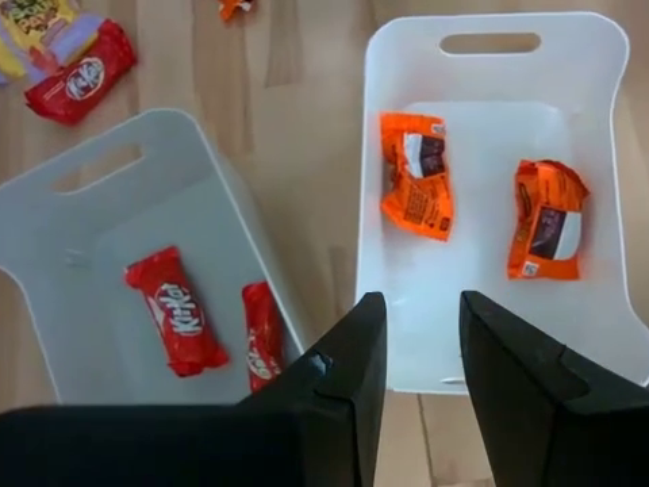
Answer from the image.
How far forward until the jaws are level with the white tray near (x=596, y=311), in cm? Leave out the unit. 12.3
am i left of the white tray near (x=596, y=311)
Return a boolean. true
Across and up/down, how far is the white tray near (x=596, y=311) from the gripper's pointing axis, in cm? right: 10.5, down: 6.9
